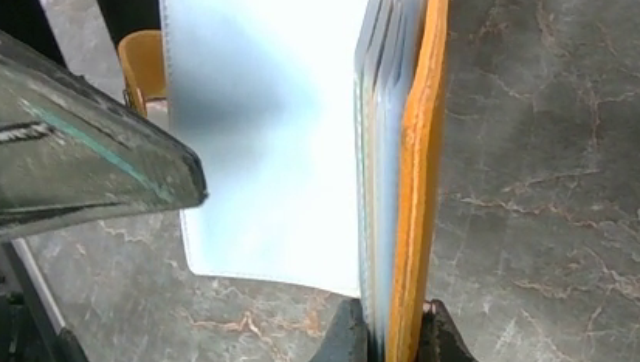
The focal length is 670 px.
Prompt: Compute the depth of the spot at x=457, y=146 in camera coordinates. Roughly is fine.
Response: 26cm

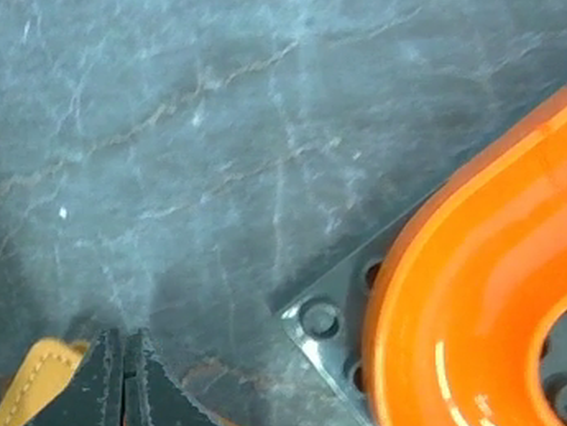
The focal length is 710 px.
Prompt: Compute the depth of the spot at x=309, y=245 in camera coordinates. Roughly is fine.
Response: 18cm

